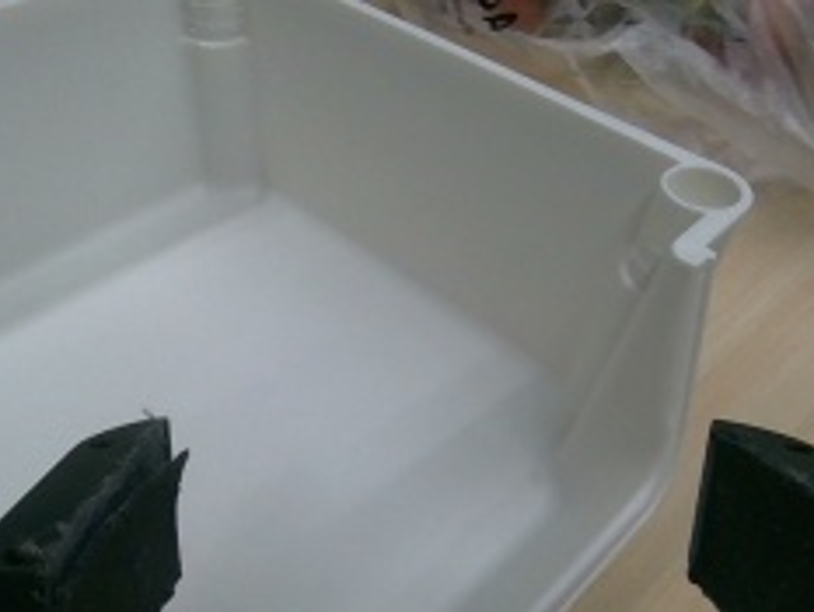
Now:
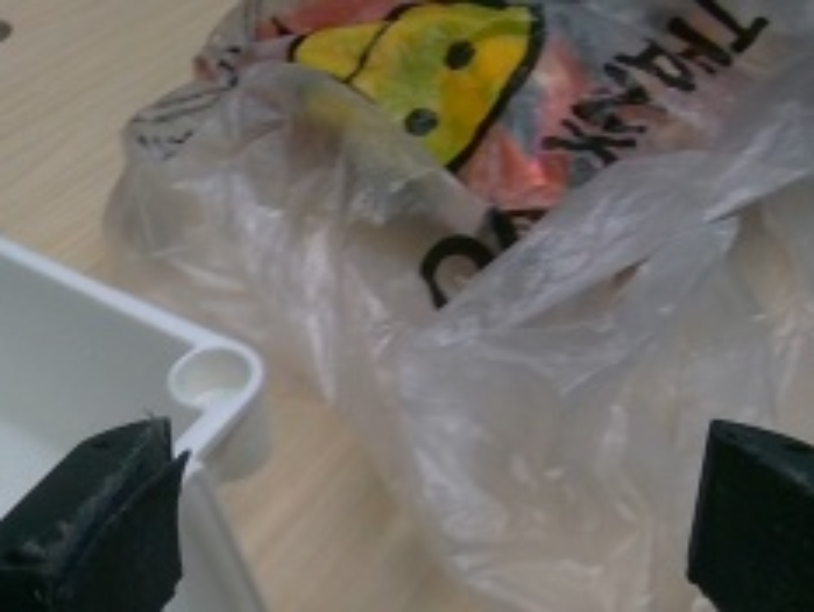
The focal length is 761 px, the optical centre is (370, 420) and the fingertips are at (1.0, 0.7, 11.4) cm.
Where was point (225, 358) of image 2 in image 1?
[713, 177]
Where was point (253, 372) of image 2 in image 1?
[743, 192]
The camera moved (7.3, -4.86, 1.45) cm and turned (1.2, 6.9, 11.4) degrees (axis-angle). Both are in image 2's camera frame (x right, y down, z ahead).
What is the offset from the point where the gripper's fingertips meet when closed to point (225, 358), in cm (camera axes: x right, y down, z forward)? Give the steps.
Match in image 1: (713, 177)
Lens distortion: small
Without the rotation = (713, 177) rotated by (-1.2, -6.9, -11.4) degrees = (557, 153)
Disparity in x = 557 - 225 = 332 px
Pixels from centre = 557 - 370 = 187 px
Depth = (focal length × move right - pixels from centre × move ahead) / disparity = (761 × 7.3 - 187 × 1.45) / 332 = (5555.3 - 271.15) / 332 = 5284.15 / 332 = 15.9 cm
Right of the camera = (x - centre x) × depth / focal length = (225 - 370) × 15.9 / 761 = -3.0 cm
Down from the camera = (y - centre y) × depth / focal length = (358 - 420) × 15.9 / 761 = -1.3 cm
From the fingertips = (right, down, depth) - fingertips = (-3.0, -1.3, 15.9) - (1.0, 0.7, 11.4) = (-4.0, -2.0, 4.5) cm
Between the fingers? no
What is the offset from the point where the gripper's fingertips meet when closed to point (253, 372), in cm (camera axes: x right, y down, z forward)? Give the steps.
Match in image 1: (743, 192)
Lens distortion: small
Without the rotation = (743, 192) rotated by (-1.2, -6.9, -11.4) degrees = (587, 162)
Disparity in x = 587 - 253 = 334 px
Pixels from centre = 587 - 370 = 217 px
Depth = (focal length × move right - pixels from centre × move ahead) / disparity = (761 × 7.3 - 217 × 1.45) / 334 = (5555.3 - 314.65) / 334 = 5240.65 / 334 = 15.7 cm
Right of the camera = (x - centre x) × depth / focal length = (253 - 370) × 15.7 / 761 = -2.4 cm
Down from the camera = (y - centre y) × depth / focal length = (372 - 420) × 15.7 / 761 = -1.0 cm
From the fingertips = (right, down, depth) - fingertips = (-2.4, -1.0, 15.7) - (1.0, 0.7, 11.4) = (-3.4, -1.7, 4.3) cm
Between the fingers? no
